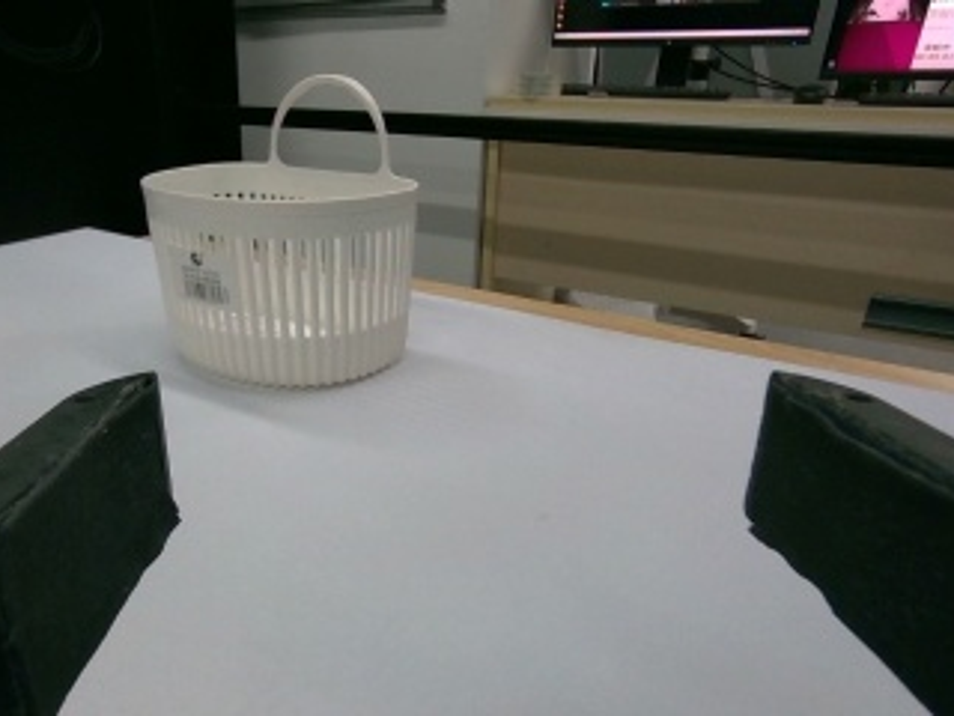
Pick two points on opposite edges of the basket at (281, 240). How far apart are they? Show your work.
Real size: about 14.1 cm
Edge pixels: (158, 260), (416, 212)
Size in the image = sqrt((416 - 158)^2 + (260 - 212)^2) = 262 px
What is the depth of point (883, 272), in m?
1.201
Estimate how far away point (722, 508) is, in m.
0.257
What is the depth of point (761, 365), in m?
0.390
